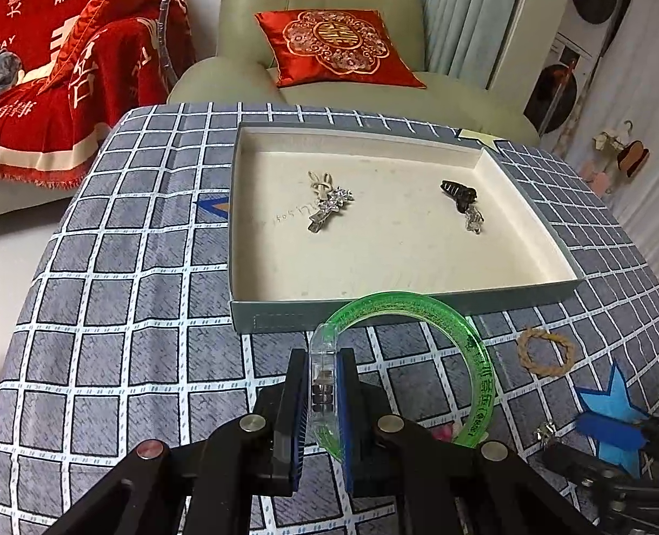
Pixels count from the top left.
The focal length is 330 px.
How much distance separates the camera from the shallow cream-lined tray at (x=266, y=322)? Answer in mm. Answer in JSON.
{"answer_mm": 188}

What's the distance from my viewpoint to the silver clip at (x=328, y=209)? Answer in mm. Answer in JSON.
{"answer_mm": 270}

pixel (x=167, y=290) or pixel (x=348, y=383) nearer to camera
Answer in JSON.
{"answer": "pixel (x=348, y=383)"}

how far away is pixel (x=167, y=290) from the shallow cream-lined tray at (x=266, y=322)
Answer in mm. Answer in JSON.
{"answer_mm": 77}

Quick one: depth of pixel (x=40, y=337)? Answer in mm. Answer in JSON.
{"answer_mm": 158}

how far the silver clip at (x=328, y=209) from pixel (x=434, y=427)
Answer in mm. Answer in JSON.
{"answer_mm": 182}

What is the Euclidean distance between pixel (x=523, y=97) and pixel (x=40, y=337)? Answer in mm. Answer in JSON.
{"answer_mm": 1630}

